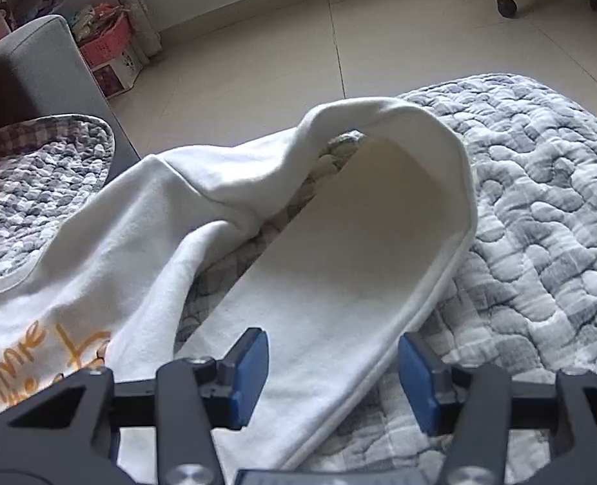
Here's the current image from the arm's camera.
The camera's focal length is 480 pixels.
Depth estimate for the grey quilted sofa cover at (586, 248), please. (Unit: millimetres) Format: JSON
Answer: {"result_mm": 190}
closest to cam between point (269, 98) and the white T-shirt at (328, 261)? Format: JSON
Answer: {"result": "white T-shirt at (328, 261)"}
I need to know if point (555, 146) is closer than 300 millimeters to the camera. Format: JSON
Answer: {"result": true}
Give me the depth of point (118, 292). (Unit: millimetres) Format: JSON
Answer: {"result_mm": 250}
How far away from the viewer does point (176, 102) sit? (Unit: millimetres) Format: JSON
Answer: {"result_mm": 1531}
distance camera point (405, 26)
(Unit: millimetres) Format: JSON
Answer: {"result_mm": 1381}
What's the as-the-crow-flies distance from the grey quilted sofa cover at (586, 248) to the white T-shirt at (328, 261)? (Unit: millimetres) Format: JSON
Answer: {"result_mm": 123}
